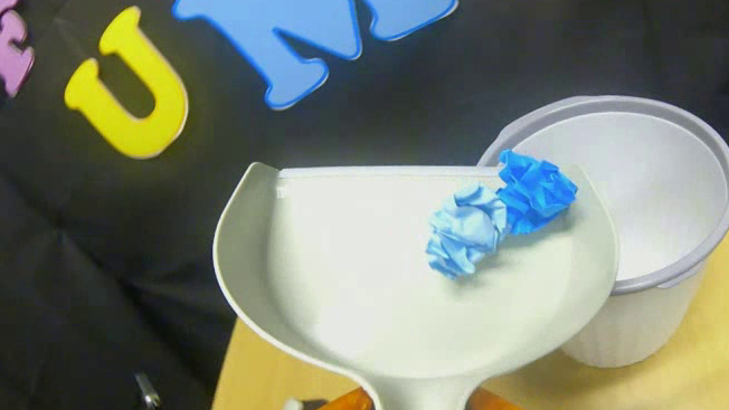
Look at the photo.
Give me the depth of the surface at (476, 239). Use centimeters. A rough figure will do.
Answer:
around 16 centimeters
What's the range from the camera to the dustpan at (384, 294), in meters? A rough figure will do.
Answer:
around 0.16 meters
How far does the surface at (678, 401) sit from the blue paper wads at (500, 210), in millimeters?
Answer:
around 306 millimeters
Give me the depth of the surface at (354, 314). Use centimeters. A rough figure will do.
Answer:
around 16 centimeters
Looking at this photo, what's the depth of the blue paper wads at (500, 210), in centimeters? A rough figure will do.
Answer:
around 17 centimeters
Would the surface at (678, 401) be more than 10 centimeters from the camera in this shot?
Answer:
yes
